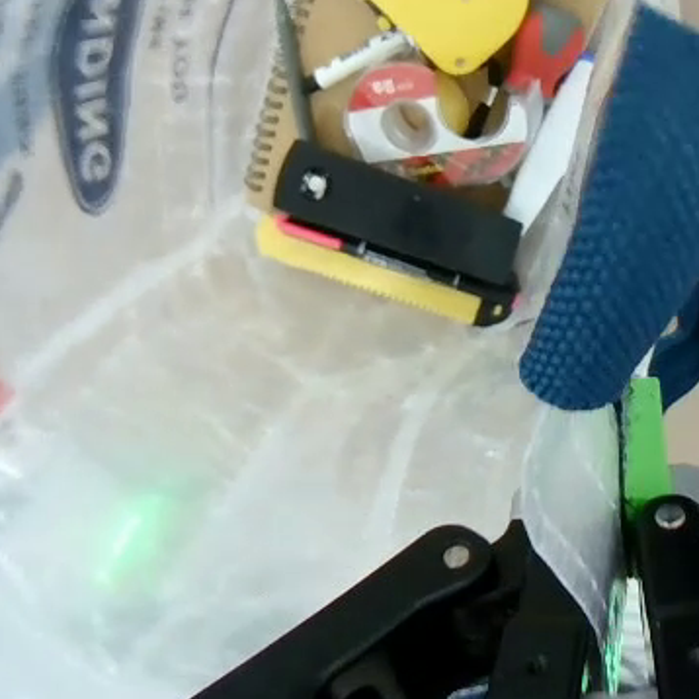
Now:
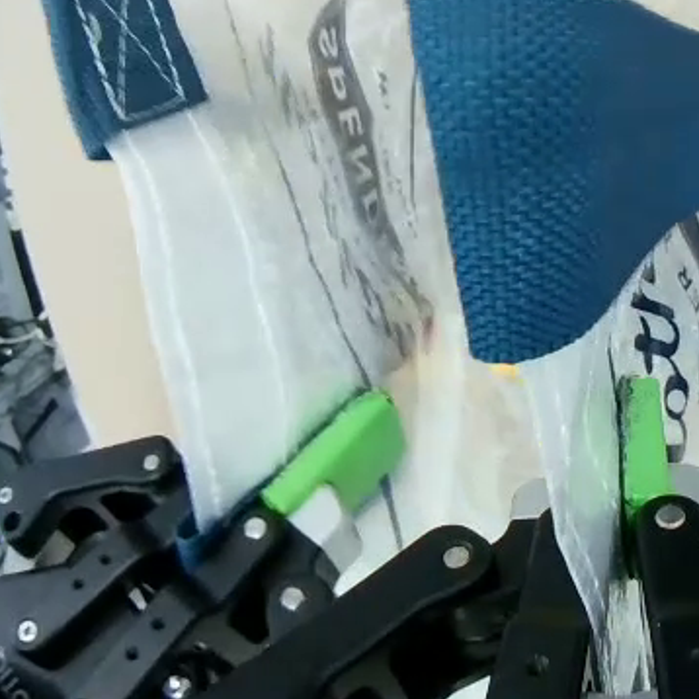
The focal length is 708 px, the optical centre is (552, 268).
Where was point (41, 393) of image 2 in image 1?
out of view
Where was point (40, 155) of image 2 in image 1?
out of view
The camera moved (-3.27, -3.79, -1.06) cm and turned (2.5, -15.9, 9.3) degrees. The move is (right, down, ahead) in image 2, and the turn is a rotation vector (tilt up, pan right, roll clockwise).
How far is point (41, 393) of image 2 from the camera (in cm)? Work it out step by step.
In image 1: out of view, so can't triangulate
Estimated depth: about 198.5 cm
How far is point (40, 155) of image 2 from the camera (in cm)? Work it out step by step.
In image 1: out of view, so can't triangulate
Estimated depth: about 49.6 cm
